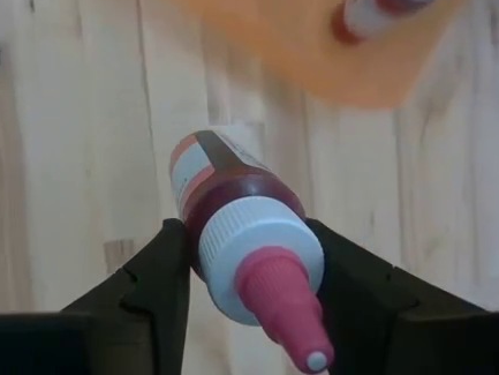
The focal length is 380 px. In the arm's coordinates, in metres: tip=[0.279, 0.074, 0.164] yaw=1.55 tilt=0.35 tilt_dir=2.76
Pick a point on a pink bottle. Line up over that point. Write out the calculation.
Pink bottle: at (235, 224)
Spot straight below the gripper: (244, 232)
Error right in the picture ≈ -0.008 m
Error up in the picture ≈ 0.007 m
Picture right, in the arm's axes = (cos(yaw), sin(yaw)) = (cos(1.55), sin(1.55)) = (0.021, 1.000)
Picture up, in the arm's axes = (-sin(yaw), cos(yaw)) = (-1.000, 0.021)
Move = error right × picture right + error up × picture up = -0.008 × (0.021, 1.000) + 0.007 × (-1.000, 0.021) = (-0.007, -0.008) m
New position = tip + move = (0.279, 0.074) + (-0.007, -0.008) = (0.272, 0.066) m
Length of the move = √((-0.007)² + (-0.008)²) = 0.011 m
Lined up to begin with (within 0.02 m)? 0.011 < 0.02, so yes
